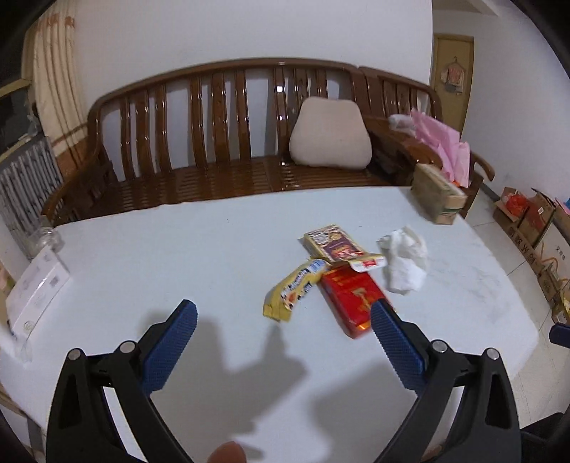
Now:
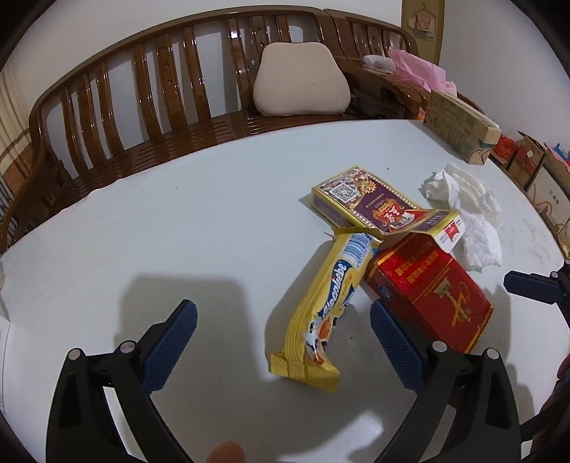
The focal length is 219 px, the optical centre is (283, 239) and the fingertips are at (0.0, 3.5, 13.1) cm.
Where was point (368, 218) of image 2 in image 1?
[328, 253]
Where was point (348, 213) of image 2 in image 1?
[318, 249]
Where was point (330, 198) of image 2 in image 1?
[311, 240]
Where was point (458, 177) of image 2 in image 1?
[403, 234]
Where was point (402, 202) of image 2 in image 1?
[353, 247]
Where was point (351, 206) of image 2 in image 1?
[321, 246]
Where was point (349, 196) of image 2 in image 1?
[322, 241]
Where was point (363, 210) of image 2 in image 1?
[327, 249]
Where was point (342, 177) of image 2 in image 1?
[322, 230]
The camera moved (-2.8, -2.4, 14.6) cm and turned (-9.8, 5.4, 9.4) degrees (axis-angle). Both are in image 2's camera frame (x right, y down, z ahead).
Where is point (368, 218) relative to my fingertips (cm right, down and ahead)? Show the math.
In image 1: (328, 253)
Lens distortion: small
With the camera's turn undone = (328, 253) rotated by (9.8, -5.4, -9.4) degrees = (306, 210)
Parallax in x = 306 - 368 = -62 px
Pixels from centre = 306 - 283 = 23 px
Depth = (focal length × move right - pixels from centre × move ahead) / parallax = (219 × (-2.8) - 23 × 14.6) / (-62) = (-613.2 - 335.8) / (-62) = -949 / (-62) = 15.3 cm
Right of the camera ≈ 6.3 cm
Down from the camera ≈ -1.6 cm
From the fingertips = (right, down, depth) - fingertips = (6.3, -1.6, 15.3) - (0.0, 3.5, 13.1) = (6.3, -5.1, 2.2) cm
Between the fingers? no
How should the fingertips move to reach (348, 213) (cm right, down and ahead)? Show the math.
In image 1: (318, 249)
Lens distortion: small
With the camera's turn undone = (318, 249) rotated by (9.8, -5.4, -9.4) degrees = (295, 207)
Parallax in x = 295 - 348 = -53 px
Pixels from centre = 295 - 283 = 12 px
Depth = (focal length × move right - pixels from centre × move ahead) / parallax = (219 × (-2.8) - 12 × 14.6) / (-53) = (-613.2 - 175.2) / (-53) = -788.4 / (-53) = 14.9 cm
Right of the camera ≈ 4.6 cm
Down from the camera ≈ -1.9 cm
From the fingertips = (right, down, depth) - fingertips = (4.6, -1.9, 14.9) - (0.0, 3.5, 13.1) = (4.6, -5.4, 1.8) cm
Between the fingers? no
